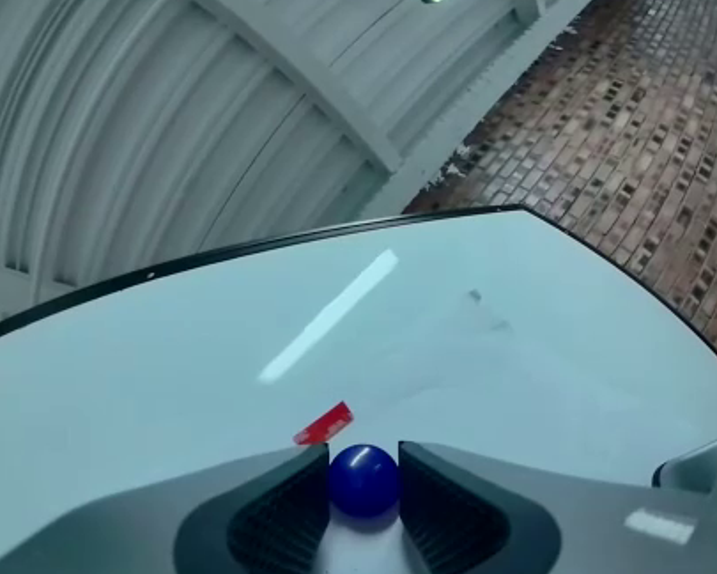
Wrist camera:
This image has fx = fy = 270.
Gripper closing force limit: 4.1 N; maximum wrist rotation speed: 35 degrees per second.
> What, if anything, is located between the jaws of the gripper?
A shiny blue ball
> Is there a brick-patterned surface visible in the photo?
Yes, a brick-patterned surface is visible at the upper right.
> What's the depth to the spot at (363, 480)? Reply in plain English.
It's about 3.3 in away.
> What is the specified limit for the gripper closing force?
4.1 N
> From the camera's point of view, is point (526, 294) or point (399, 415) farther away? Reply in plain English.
Point (526, 294) lies farther out.
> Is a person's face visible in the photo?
No, none is visible.
